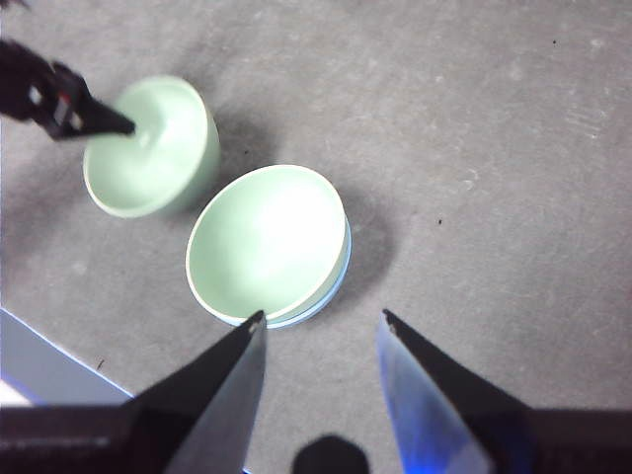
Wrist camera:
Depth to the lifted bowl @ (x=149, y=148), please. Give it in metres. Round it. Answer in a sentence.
The z-distance from the camera to the lifted bowl @ (x=149, y=148) is 0.47 m.
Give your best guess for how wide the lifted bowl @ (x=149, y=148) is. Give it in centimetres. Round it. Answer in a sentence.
From the image, the width of the lifted bowl @ (x=149, y=148) is estimated at 13 cm.
